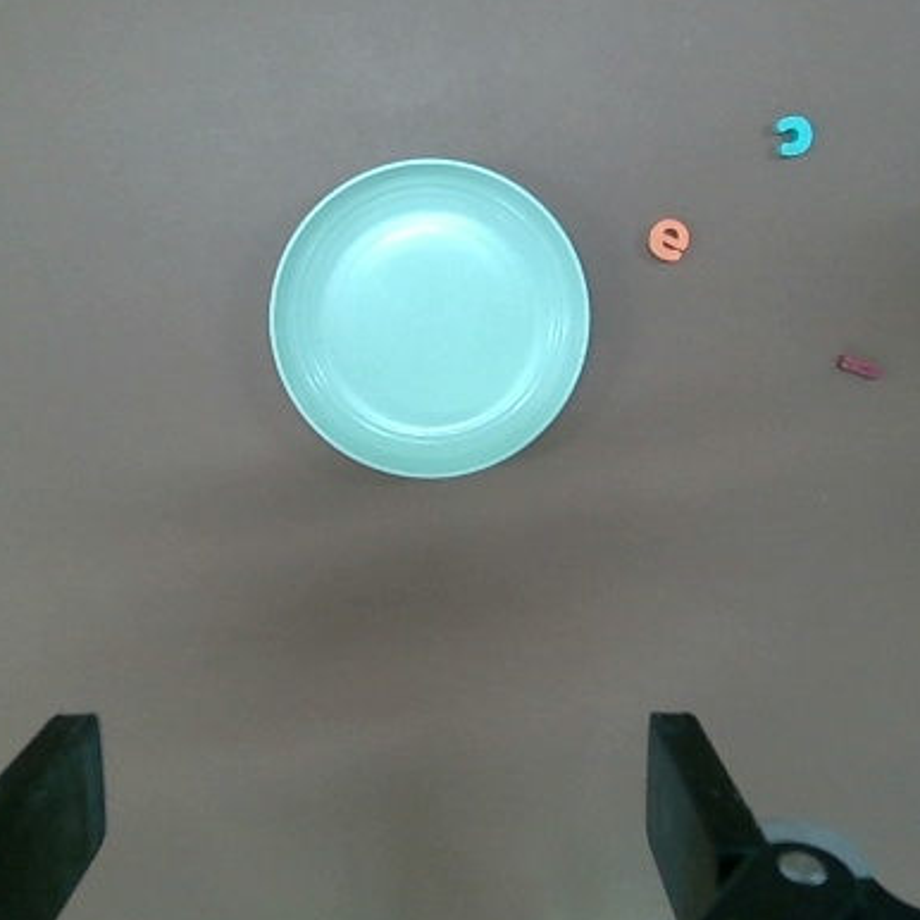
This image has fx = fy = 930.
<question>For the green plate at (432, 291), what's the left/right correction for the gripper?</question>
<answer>Right 0.7 cm.</answer>
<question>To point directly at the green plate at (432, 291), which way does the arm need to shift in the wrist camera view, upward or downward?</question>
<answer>Up.</answer>
